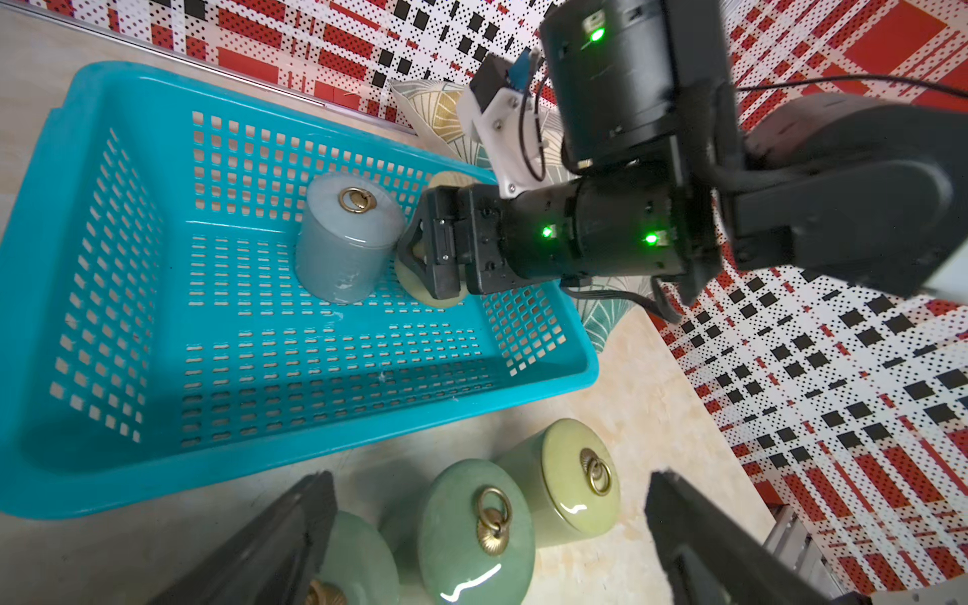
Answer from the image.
[request] does the tool need to go right to center on the turquoise plastic lattice basket located at <262, 461>
Write 1 for yes and 0 for no.
[reply] 0
[request] Is the grey-blue ceramic canister located at <340, 246> less than 40 centimeters from where the fingers end? Write 1 for yes and 0 for no.
[reply] 1
[request] Please estimate how far the turquoise plastic lattice basket located at <262, 461> lies ahead of the gripper tips along its pointing axis. In cm, please.
[reply] 3.9 centimeters
